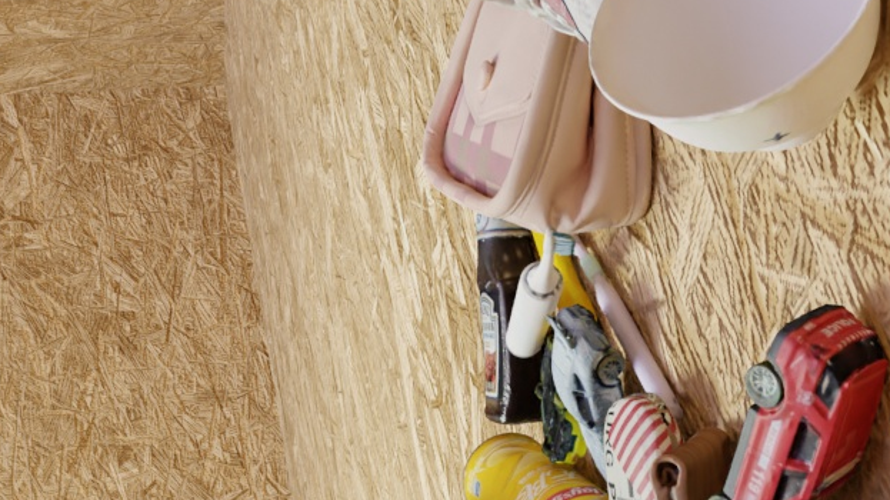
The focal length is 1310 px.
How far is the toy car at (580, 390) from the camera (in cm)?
77.3
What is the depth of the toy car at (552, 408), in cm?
85.6
